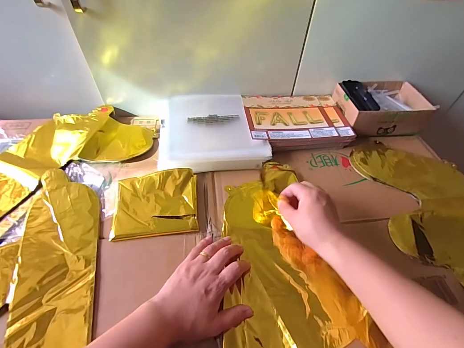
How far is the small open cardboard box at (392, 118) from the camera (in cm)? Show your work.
Opposite edges: (341, 109), (438, 106)
Actual span ≈ 23.5 cm
Span in pixels = √((438 − 341)² + (109 − 106)²) = 97 px
Focal length ≈ 250 px
Distance = focal length × actual span / span in pixels = 250 × 23.5 / 97 = 60.6 cm
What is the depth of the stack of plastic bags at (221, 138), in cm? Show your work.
Opposite edges: (158, 146), (271, 147)
Actual span ≈ 24.4 cm
Span in pixels = √((271 − 158)² + (147 − 146)²) = 113 px
Distance = focal length × actual span / span in pixels = 250 × 24.4 / 113 = 54.0 cm
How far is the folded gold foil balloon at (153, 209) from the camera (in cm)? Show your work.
Opposite edges: (114, 206), (197, 206)
Actual span ≈ 14.2 cm
Span in pixels = 197 − 114 = 83 px
Distance = focal length × actual span / span in pixels = 250 × 14.2 / 83 = 42.8 cm
